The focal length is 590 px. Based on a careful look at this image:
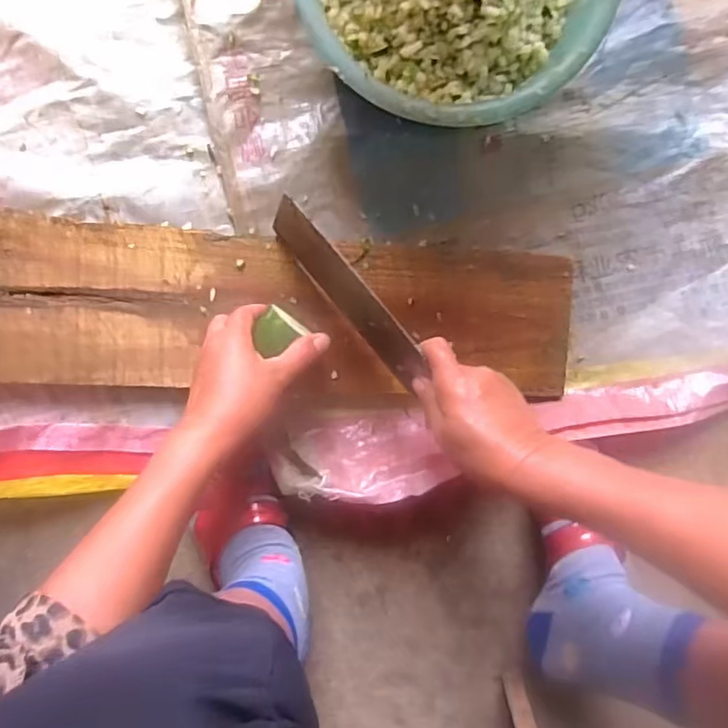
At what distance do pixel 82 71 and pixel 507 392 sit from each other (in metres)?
0.475

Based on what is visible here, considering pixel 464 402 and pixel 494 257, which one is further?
pixel 494 257

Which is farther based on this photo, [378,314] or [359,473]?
[359,473]

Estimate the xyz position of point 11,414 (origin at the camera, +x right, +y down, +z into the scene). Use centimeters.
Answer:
(-34.9, 4.9, 55.9)

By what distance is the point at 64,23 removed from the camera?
1.660 ft

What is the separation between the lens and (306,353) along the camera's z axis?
47.6 centimetres

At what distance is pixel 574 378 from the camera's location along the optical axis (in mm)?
603

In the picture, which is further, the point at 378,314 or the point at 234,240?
the point at 234,240

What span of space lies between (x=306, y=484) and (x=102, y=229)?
0.303m

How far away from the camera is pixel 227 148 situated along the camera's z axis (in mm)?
536

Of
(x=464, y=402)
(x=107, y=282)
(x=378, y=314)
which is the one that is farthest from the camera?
(x=107, y=282)

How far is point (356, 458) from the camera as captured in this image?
570 mm

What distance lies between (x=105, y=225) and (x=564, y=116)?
1.460 feet

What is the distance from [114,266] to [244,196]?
5.45 inches

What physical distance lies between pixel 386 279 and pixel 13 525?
1.417 feet

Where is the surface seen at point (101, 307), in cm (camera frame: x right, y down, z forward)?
(-24.8, -5.4, 53.3)

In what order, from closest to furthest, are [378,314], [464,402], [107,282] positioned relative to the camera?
[464,402] < [378,314] < [107,282]

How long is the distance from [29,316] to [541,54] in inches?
20.34

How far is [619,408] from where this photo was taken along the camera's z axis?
23.17 inches

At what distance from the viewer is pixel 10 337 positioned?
1.732ft

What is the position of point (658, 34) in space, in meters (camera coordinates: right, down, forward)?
(0.276, -0.313, 0.562)

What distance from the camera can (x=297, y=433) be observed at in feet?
1.894

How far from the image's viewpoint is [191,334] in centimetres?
54.5
